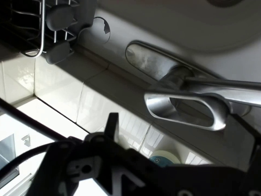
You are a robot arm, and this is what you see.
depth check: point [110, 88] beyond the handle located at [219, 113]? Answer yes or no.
yes
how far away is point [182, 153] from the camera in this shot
Somewhere near 33.8cm.
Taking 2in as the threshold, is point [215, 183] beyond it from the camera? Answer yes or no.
yes
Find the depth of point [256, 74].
31.4cm or so.
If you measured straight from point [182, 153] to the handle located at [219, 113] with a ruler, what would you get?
Best guess: 15.4cm.
